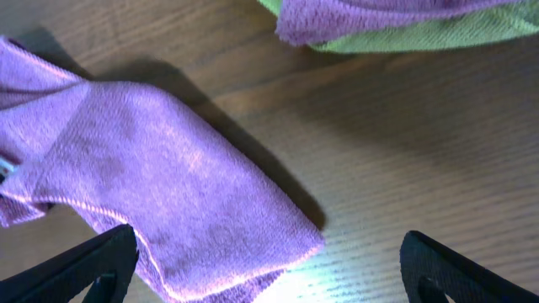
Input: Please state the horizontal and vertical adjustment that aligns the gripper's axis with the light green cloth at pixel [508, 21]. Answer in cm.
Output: 12.2 centimetres to the right / 7.4 centimetres up.
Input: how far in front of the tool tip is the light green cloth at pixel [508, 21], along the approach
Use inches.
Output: Approx. 3.2 inches.
